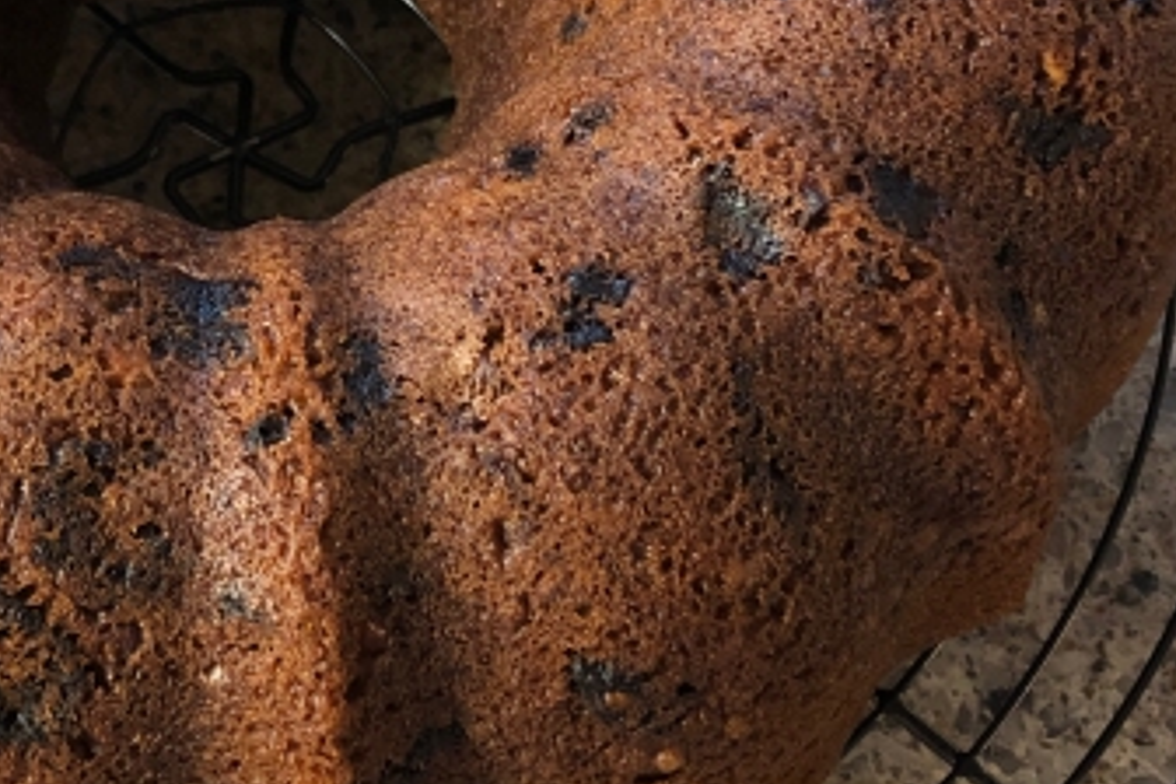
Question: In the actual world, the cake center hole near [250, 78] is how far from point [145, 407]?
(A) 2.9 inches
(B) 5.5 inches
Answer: (B)

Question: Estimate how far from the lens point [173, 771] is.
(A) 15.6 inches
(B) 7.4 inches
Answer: (A)

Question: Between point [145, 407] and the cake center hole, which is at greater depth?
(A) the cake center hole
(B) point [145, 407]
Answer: (A)

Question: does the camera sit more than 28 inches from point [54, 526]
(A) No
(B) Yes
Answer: (A)

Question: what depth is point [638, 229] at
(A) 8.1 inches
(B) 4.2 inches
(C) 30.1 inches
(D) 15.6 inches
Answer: (D)

